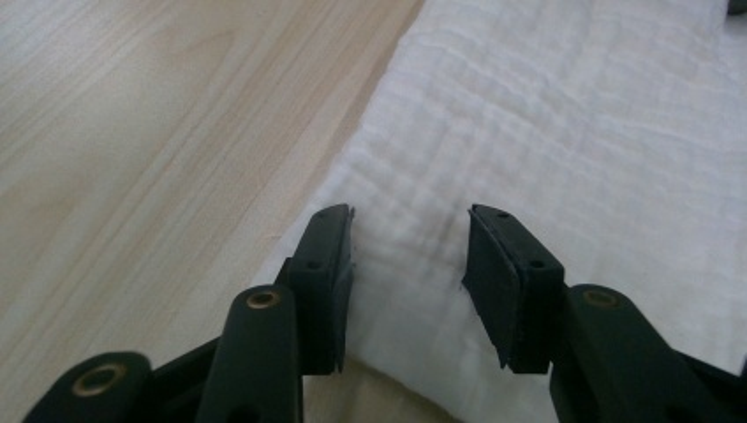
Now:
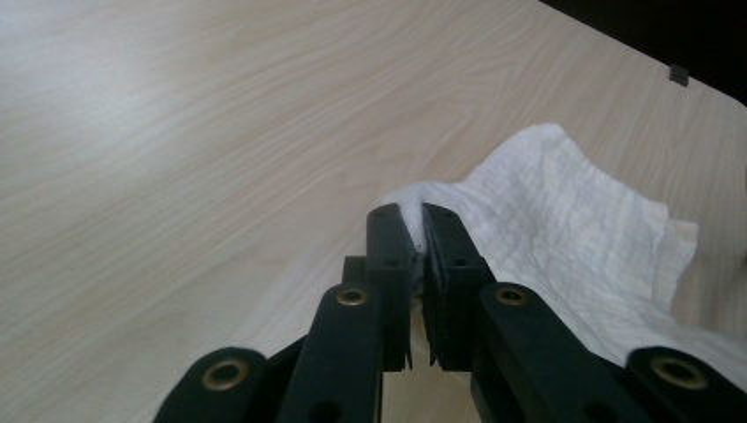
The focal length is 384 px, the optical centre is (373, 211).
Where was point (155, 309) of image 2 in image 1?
out of view
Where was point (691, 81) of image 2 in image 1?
out of view
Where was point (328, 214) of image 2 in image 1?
[150, 104]
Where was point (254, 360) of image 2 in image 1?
on the gripper
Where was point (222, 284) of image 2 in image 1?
out of view
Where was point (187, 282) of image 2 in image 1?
out of view
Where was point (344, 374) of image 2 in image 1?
on the gripper
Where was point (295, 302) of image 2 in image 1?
[94, 268]
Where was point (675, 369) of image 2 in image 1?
on the gripper
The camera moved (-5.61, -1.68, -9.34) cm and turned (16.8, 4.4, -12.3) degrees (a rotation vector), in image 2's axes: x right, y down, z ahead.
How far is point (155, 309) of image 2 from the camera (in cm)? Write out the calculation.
Match in image 1: out of view, so can't triangulate
Estimated depth: about 17.5 cm
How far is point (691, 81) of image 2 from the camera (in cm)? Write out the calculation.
Match in image 1: out of view, so can't triangulate
Estimated depth: about 45.5 cm
